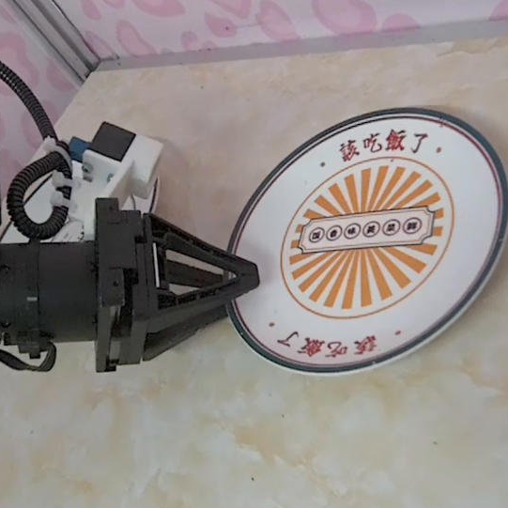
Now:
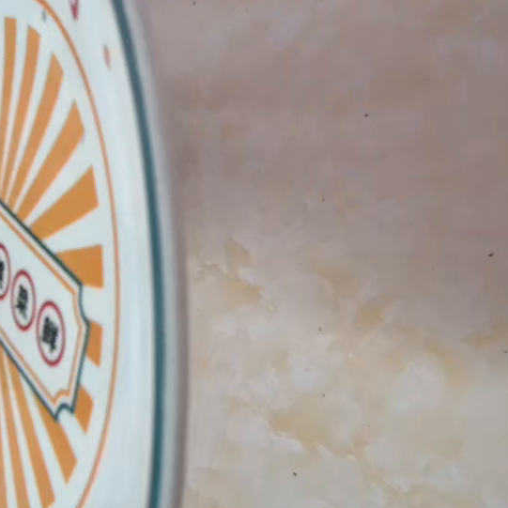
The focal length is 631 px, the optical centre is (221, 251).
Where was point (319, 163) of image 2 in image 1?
[297, 230]
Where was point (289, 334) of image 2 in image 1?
[258, 366]
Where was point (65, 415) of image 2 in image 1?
moved
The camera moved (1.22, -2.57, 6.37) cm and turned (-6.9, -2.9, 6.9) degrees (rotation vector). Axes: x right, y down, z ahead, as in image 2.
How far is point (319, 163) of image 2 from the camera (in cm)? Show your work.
Match in image 1: (297, 230)
Lens distortion: small, but non-square pixels can throw off triangulation
Depth: about 36.1 cm
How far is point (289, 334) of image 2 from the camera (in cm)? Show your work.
Match in image 1: (258, 366)
Lens distortion: small, but non-square pixels can throw off triangulation
Depth: about 32.7 cm
